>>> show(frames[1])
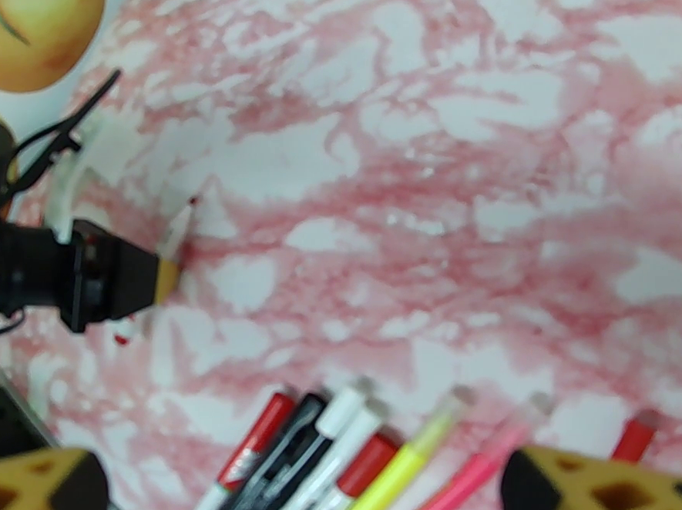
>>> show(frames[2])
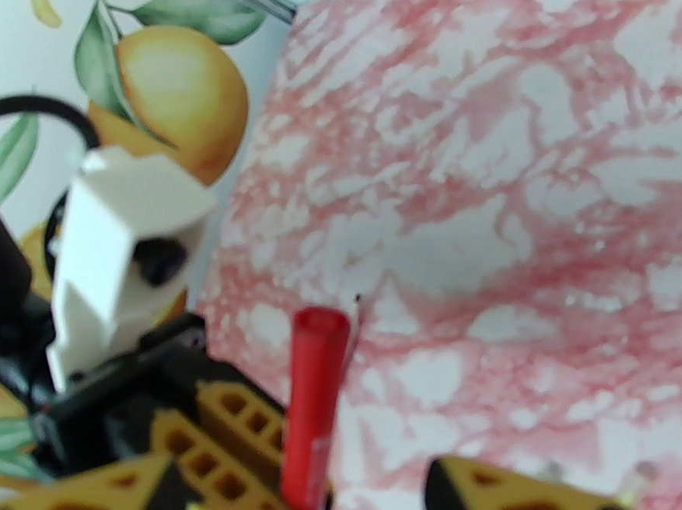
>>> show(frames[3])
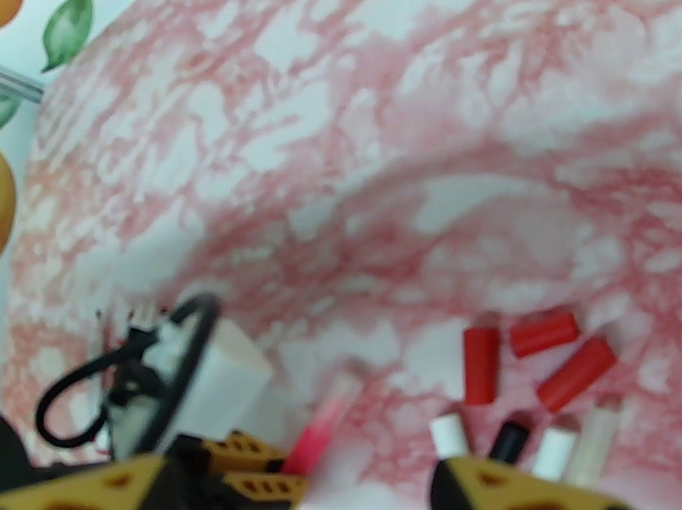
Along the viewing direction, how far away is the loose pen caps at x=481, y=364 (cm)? Around 22.5 cm
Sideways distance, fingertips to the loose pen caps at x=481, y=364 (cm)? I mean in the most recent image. Right 8.0 cm
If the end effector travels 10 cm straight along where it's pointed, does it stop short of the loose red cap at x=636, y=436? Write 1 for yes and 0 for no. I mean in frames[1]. 0
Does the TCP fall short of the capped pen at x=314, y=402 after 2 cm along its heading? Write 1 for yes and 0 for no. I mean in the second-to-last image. 1
